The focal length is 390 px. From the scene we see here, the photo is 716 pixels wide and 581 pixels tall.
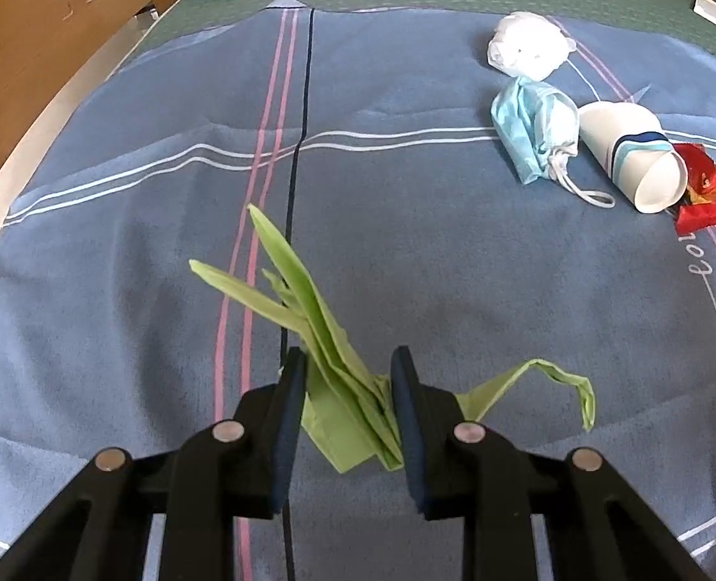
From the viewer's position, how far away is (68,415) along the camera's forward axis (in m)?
0.186

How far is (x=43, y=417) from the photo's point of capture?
185mm

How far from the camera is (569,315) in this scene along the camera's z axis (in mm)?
198

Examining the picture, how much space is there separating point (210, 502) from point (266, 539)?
0.127 meters

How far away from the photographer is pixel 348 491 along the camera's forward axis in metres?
0.166

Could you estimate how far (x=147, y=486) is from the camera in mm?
66

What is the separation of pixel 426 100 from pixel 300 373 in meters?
0.280

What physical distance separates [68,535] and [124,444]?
0.157 metres

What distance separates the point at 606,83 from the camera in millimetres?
313

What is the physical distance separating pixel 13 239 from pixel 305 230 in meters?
0.308

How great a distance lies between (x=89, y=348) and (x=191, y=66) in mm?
345

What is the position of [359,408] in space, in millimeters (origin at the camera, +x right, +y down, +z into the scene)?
(1, 37, 120)

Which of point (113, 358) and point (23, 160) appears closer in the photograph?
point (113, 358)

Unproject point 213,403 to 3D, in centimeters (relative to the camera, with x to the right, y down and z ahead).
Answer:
(-7.5, 6.0, 19.1)

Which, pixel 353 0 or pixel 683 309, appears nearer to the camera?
pixel 683 309

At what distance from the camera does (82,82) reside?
42.0 centimetres

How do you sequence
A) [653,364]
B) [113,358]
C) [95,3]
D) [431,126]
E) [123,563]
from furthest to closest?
[95,3] → [431,126] → [113,358] → [653,364] → [123,563]

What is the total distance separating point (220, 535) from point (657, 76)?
561mm

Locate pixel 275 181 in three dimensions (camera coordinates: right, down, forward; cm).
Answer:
(-5.8, -7.6, 26.5)

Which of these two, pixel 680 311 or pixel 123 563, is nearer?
pixel 123 563

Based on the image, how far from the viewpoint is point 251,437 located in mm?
78

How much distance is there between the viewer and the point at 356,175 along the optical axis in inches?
10.36

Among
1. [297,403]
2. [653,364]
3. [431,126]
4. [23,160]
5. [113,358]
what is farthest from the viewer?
[23,160]
